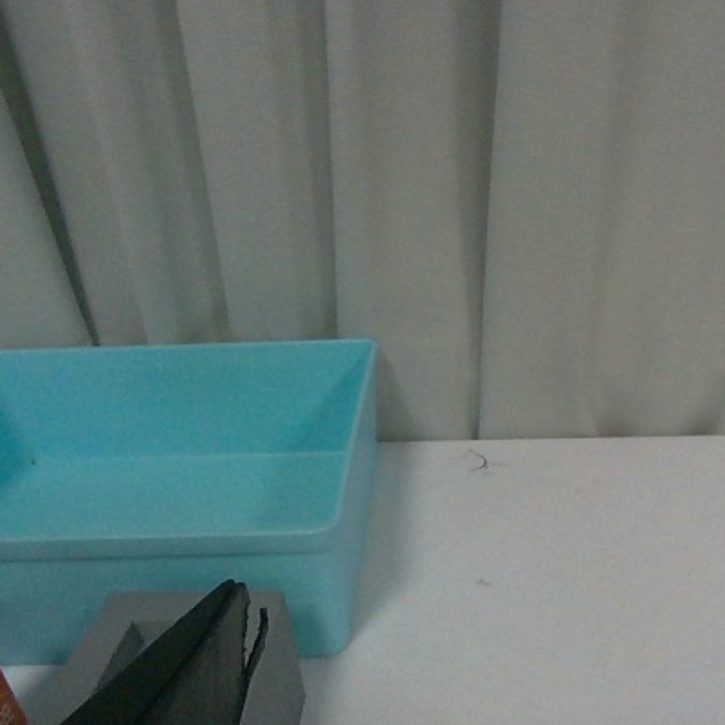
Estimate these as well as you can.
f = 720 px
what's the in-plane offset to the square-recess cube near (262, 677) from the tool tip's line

9.4 centimetres left, 19.1 centimetres down.

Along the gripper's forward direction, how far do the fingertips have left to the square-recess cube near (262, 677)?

14.7 centimetres.

